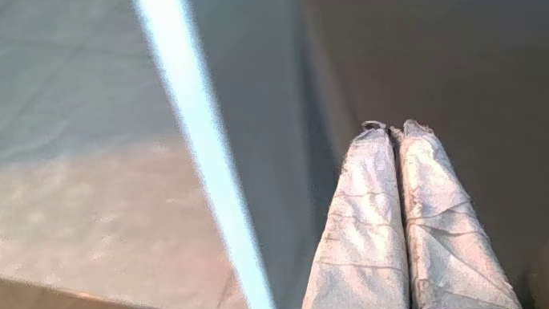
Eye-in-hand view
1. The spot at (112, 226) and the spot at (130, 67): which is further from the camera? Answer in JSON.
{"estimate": "spot at (130, 67)"}
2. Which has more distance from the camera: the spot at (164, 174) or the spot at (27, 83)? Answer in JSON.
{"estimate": "spot at (27, 83)"}
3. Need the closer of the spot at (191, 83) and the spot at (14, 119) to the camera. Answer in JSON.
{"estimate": "spot at (191, 83)"}
